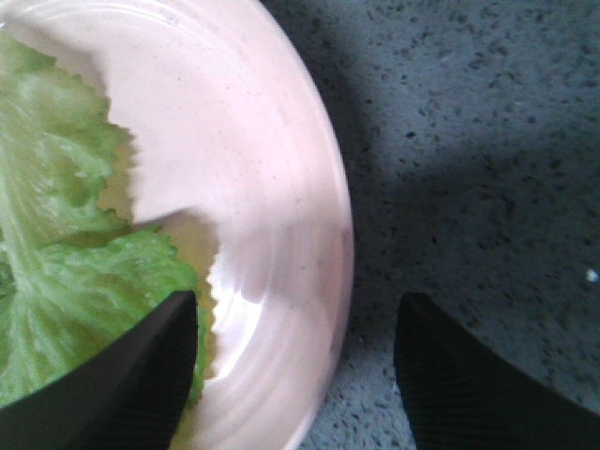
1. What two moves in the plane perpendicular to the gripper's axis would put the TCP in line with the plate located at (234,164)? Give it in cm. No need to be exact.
It's 2 cm to the left and 3 cm up in the gripper's frame.
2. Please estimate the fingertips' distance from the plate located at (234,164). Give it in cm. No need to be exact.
6 cm in a straight line.
